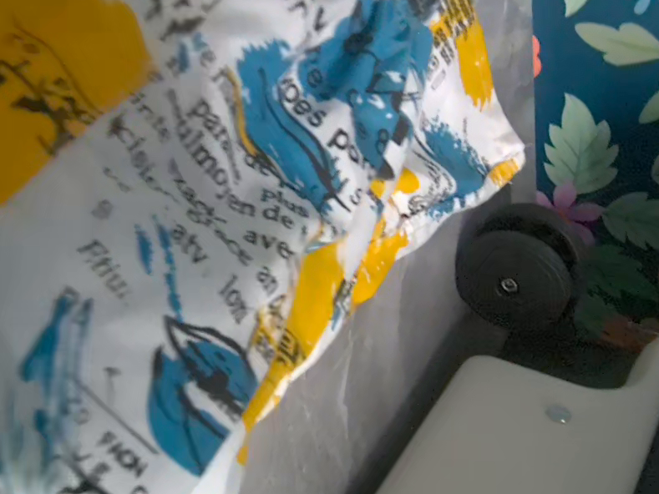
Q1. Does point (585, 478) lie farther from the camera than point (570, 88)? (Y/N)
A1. N.

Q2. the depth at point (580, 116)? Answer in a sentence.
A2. The camera sees point (580, 116) at a depth of 46.9cm.

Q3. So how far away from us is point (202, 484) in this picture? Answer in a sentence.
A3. Point (202, 484) has a depth from the camera of 13.2cm.

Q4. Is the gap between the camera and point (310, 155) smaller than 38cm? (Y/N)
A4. Y.

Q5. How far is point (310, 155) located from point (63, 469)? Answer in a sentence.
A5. distance from point (310, 155) to point (63, 469) is roughly 10.4cm

